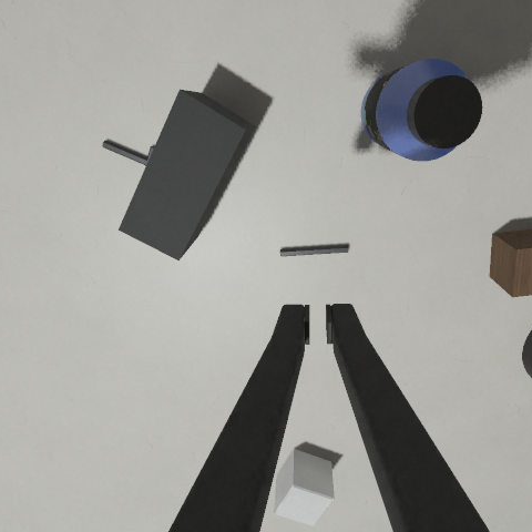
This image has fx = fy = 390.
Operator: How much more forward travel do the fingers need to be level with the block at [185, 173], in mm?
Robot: about 97mm
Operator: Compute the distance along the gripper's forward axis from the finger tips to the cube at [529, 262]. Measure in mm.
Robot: about 116mm
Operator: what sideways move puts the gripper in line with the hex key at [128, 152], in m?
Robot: 0.13m to the left
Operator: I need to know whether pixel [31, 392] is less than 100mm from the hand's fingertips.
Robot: no
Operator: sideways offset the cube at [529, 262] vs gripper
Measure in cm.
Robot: 15cm to the right
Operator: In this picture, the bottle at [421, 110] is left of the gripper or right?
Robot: right
